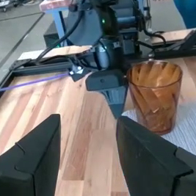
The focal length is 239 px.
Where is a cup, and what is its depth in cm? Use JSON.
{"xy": [154, 95], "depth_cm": 40.7}
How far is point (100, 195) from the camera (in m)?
0.373
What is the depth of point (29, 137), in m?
0.080
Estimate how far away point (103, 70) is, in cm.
43.1
